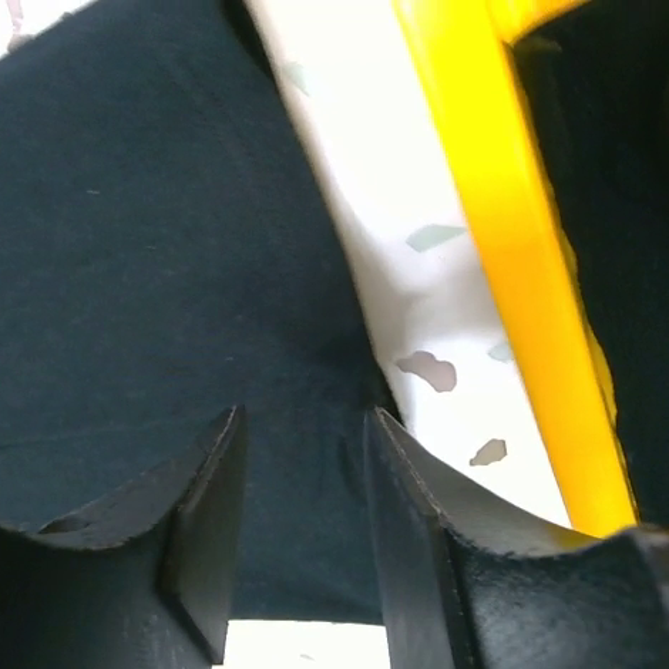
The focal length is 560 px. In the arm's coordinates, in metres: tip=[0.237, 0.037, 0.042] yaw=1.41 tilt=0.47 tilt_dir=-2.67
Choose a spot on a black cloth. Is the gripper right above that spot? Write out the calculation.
Black cloth: at (93, 259)
Where the gripper would land: (335, 357)
Error right in the image ≈ -0.083 m
Error up in the image ≈ 0.025 m
Image right, in the arm's axes = (cos(yaw), sin(yaw)) = (cos(1.41), sin(1.41)) = (0.160, 0.987)
Image up, in the arm's axes = (-sin(yaw), cos(yaw)) = (-0.987, 0.160)
Move = error right × image right + error up × image up = -0.083 × (0.160, 0.987) + 0.025 × (-0.987, 0.160) = (-0.038, -0.078) m
Goal = tip + move = (0.237, 0.037) + (-0.038, -0.078) = (0.199, -0.041) m
Distance to move = √((-0.038)² + (-0.078)²) = 0.087 m
Lined up (within 0.02 m)? 0.087 ≥ 0.02, so no
